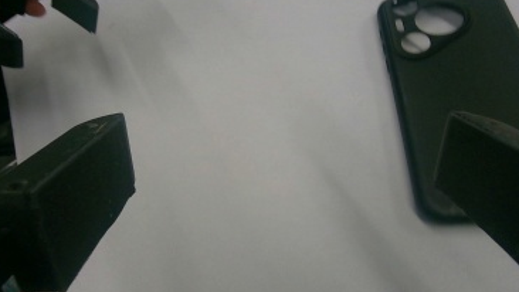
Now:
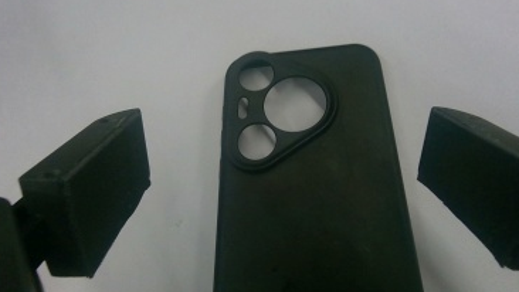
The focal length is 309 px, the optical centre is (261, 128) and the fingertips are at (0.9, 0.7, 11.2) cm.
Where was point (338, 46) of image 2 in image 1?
out of view
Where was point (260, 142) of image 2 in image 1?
[417, 43]
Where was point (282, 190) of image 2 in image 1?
[441, 68]
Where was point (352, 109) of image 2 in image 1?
[484, 19]
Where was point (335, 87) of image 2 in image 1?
[467, 7]
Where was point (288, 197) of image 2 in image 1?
[446, 71]
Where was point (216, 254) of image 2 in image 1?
[398, 108]
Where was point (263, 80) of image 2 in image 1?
[411, 7]
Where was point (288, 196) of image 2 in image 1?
[446, 70]
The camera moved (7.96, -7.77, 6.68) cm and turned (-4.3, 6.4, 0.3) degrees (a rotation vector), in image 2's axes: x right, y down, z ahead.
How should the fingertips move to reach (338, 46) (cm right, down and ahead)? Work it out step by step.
In image 1: out of view, so can't triangulate
Depth ≈ 15.6 cm
Right of the camera = (x - centre x) * depth / focal length = (338 - 261) * 15.6 / 309 = 3.9 cm
Down from the camera = (y - centre y) * depth / focal length = (46 - 128) * 15.6 / 309 = -4.1 cm
From the fingertips = (right, down, depth) - fingertips = (3.9, -4.1, 15.6) - (0.9, 0.7, 11.2) = (3.0, -4.8, 4.4) cm
If I closed now, would that point be between the fingertips? no
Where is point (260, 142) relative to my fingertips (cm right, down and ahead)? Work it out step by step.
In image 1: (417, 43)
Lens distortion: small
Without the rotation = (417, 43) rotated by (4.3, -6.4, -0.3) degrees = (378, 22)
Disparity in y = 22 - 142 = -120 px
Pixels from centre = 22 - 128 = -106 px
Depth = (focal length * move down - pixels from centre * move ahead) / disparity = (309 * (-7.77) - (-106) * 6.68) / (-120) = (-2400.93 - (-708.08)) / (-120) = -1692.85 / (-120) = 14.1 cm
Right of the camera = (x - centre x) * depth / focal length = (260 - 261) * 14.1 / 309 = 0.0 cm
Down from the camera = (y - centre y) * depth / focal length = (142 - 128) * 14.1 / 309 = 0.6 cm
From the fingertips = (right, down, depth) - fingertips = (0.0, 0.6, 14.1) - (0.9, 0.7, 11.2) = (-0.9, -0.1, 2.9) cm
If I closed now, would that point be between the fingertips? no
